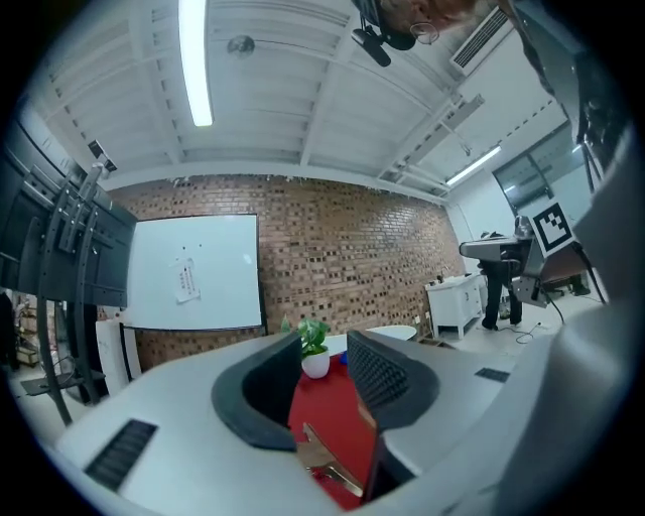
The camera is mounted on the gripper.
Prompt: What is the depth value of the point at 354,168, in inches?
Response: Roughly 105.5 in from the viewpoint.

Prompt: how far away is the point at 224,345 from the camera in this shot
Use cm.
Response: Close to 121.5 cm.

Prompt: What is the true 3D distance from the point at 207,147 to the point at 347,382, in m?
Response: About 2.928 m apart.

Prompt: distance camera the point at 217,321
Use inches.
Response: The point at 217,321 sits about 38.9 in away.

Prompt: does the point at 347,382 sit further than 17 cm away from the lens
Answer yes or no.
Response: Yes

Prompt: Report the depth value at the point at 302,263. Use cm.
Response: Approximately 170.1 cm.

